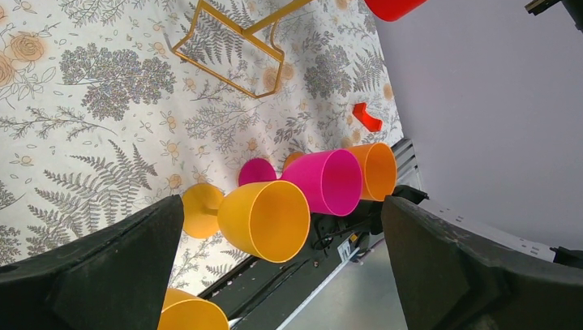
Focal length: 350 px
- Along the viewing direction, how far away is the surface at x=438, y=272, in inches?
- approximately 3.7 inches
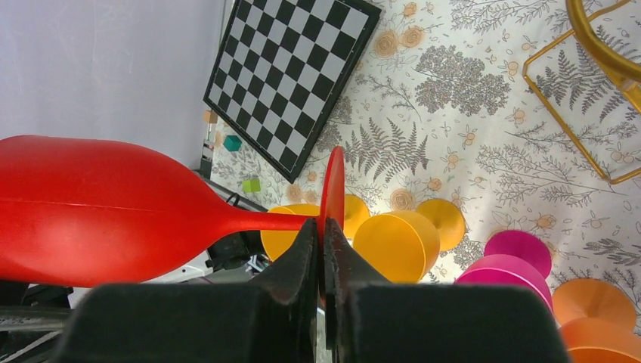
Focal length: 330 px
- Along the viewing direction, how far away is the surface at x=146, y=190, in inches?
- approximately 5.8 inches
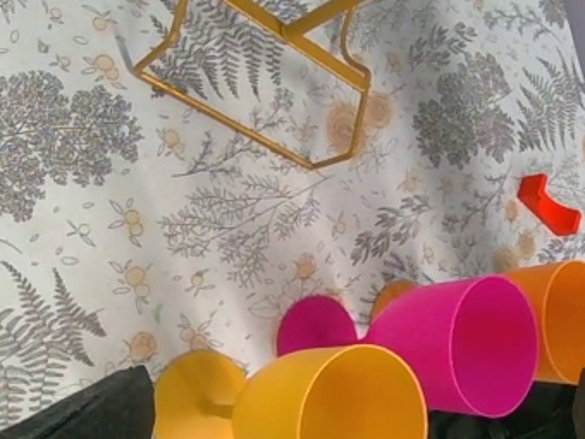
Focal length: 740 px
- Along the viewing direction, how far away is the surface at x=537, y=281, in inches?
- approximately 18.4 inches
